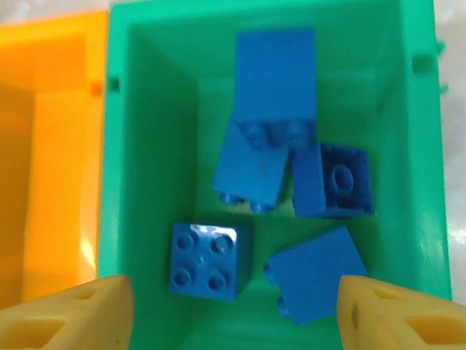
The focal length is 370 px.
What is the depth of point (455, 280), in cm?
17.7
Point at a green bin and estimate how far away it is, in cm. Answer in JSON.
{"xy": [171, 46], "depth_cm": 16.8}
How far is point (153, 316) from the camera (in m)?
0.16
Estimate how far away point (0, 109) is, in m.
0.23
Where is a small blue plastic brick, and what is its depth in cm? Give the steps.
Pixel: (306, 272)
Edge pixels: (280, 294), (361, 259)
Span in pixels = sqrt((361 - 280)^2 + (294 - 259)^2) = 88 px
Physical span ≈ 3.8 cm
Depth = focal length * physical span / span in pixels = 370 * 3.8 / 88 = 16.0 cm
